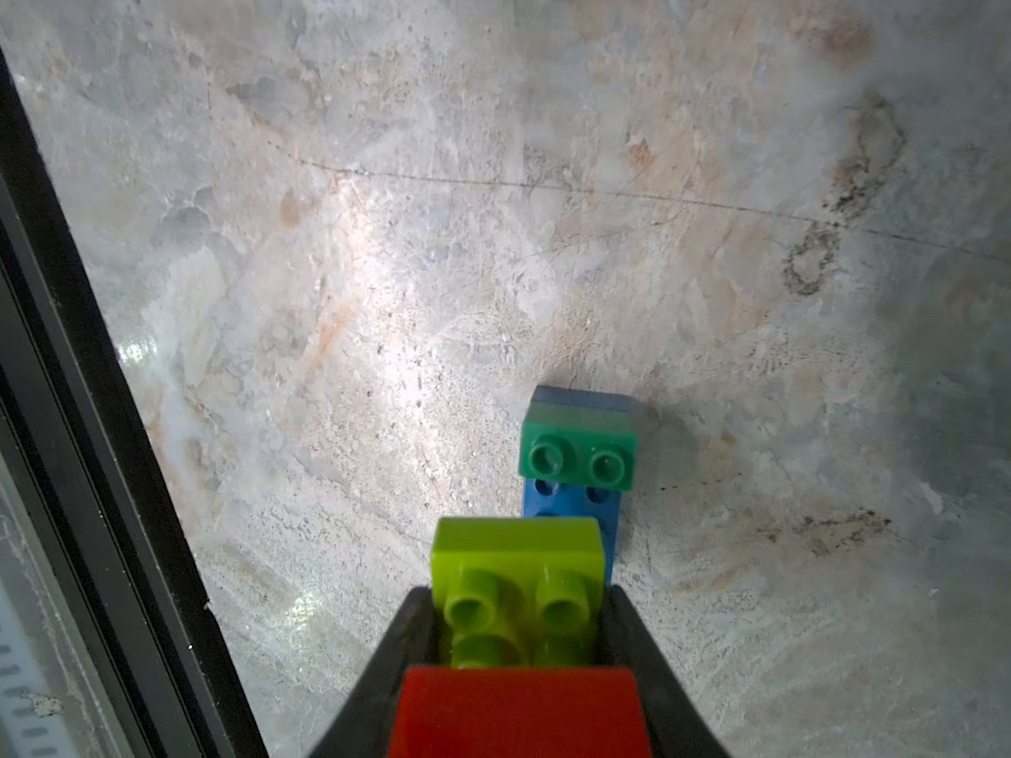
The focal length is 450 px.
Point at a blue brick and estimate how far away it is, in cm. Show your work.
Location: (556, 395)
Endpoints: (533, 392), (631, 404)
Apparent size = sqrt((631 - 533)^2 + (404 - 392)^2) = 99 px
Actual size ≈ 3.3 cm
Distance = focal length * actual size / apparent size = 450 * 3.3 / 99 = 15.0 cm
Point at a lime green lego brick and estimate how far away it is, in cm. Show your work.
Location: (516, 571)
Endpoints: (433, 593), (602, 592)
Apparent size = sqrt((602 - 433)^2 + (593 - 592)^2) = 169 px
Actual size ≈ 3.0 cm
Distance = focal length * actual size / apparent size = 450 * 3.0 / 169 = 8.0 cm
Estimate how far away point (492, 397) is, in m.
0.162
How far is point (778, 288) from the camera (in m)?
0.141
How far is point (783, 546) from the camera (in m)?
0.158
